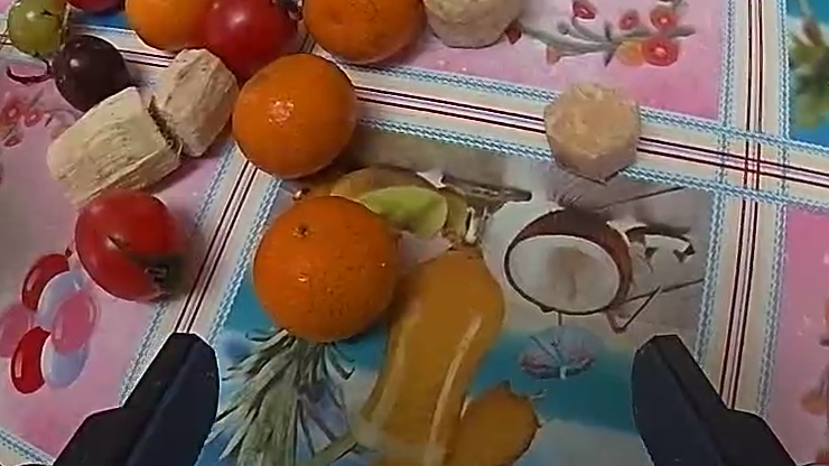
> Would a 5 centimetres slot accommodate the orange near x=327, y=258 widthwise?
yes
